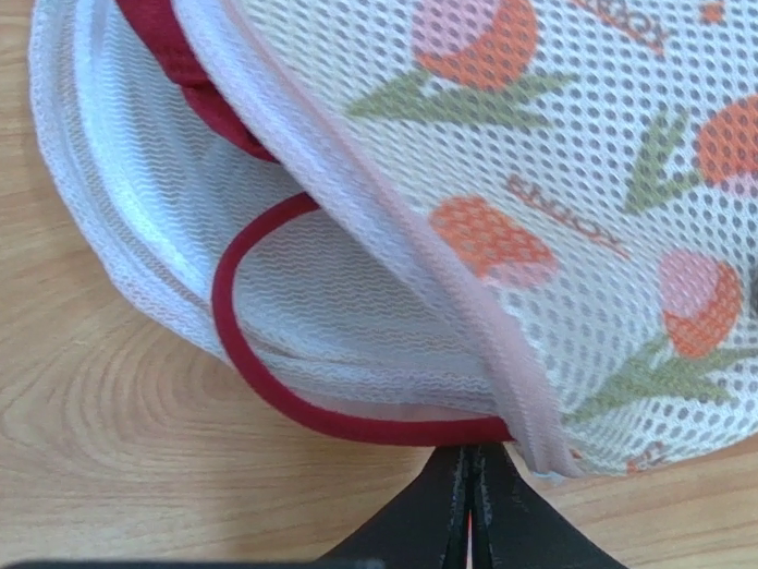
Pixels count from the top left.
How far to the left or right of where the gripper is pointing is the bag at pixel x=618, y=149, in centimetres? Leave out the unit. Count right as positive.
+2.6
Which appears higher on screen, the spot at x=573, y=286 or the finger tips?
the spot at x=573, y=286
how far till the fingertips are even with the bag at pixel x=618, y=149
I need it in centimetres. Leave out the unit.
2.7
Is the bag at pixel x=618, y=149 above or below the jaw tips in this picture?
above
